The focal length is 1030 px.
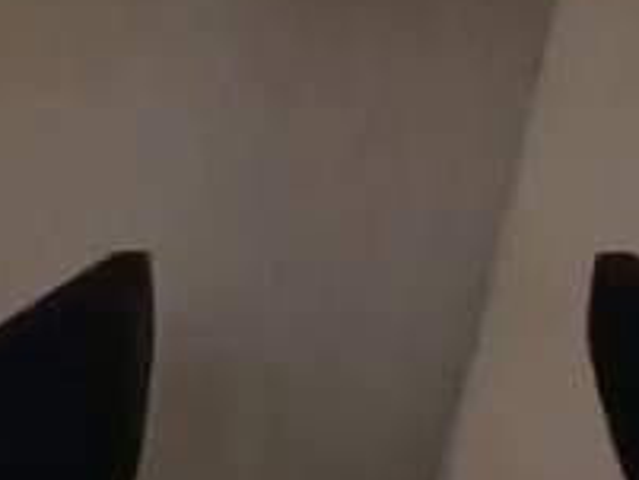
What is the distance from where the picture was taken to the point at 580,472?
24.6 cm

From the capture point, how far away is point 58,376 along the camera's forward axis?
80 millimetres

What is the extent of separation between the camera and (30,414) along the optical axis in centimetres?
7.3

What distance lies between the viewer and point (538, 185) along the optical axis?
0.870 ft

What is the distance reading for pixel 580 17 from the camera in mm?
279
